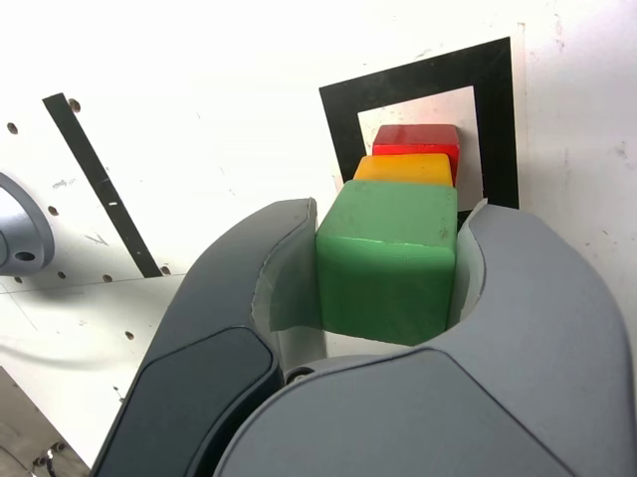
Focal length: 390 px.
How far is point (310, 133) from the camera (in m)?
0.230
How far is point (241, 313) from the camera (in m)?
0.077
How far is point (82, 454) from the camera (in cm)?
53.7
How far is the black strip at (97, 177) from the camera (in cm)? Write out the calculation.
True size ≈ 15.0 cm
Opposite edges: (51, 95), (155, 277)
Size in the image = √((155 - 51)² + (277 - 95)²) = 210 px
Distance = focal length · true size / size in the image = 390 · 15.0 / 210 = 27.9 cm
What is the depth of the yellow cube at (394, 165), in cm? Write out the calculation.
True size ≈ 4.0 cm
Opposite edges: (359, 163), (449, 170)
Size in the image = √((449 - 359)² + (170 - 163)²) = 90 px
Distance = focal length · true size / size in the image = 390 · 4.0 / 90 = 17.3 cm
